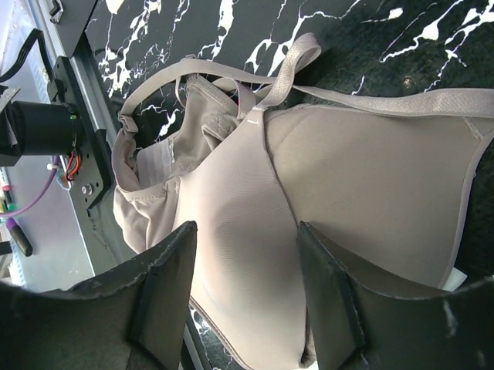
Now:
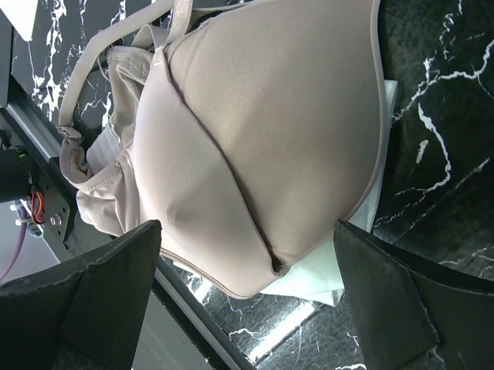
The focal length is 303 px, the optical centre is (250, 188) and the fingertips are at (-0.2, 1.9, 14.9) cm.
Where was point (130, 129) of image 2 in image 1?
[188, 160]
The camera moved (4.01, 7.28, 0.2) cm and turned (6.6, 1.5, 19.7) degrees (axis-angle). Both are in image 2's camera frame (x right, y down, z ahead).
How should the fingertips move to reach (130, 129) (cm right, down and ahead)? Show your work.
In image 1: (188, 160)
Lens distortion: small
Corrected for the turn = (188, 160) rotated by (-6.6, -1.5, -19.7) degrees = (180, 218)
Shift in y = 218 - 129 = 89 px
Pixels from centre = 218 - 188 = 30 px
Depth = (focal length · move down - pixels from centre · move ahead) / shift = (303 · 7.28 - 30 · 0.2) / 89 = (2205.84 - 6) / 89 = 2199.84 / 89 = 24.7 cm
Right of the camera = (x - centre x) · depth / focal length = (130 - 250) · 24.7 / 303 = -9.8 cm
Down from the camera = (y - centre y) · depth / focal length = (129 - 188) · 24.7 / 303 = -4.8 cm
From the fingertips = (right, down, depth) - fingertips = (-9.8, -4.8, 24.7) - (-0.2, 1.9, 14.9) = (-9.6, -6.7, 9.8) cm
Is that point where the fingertips would close? no
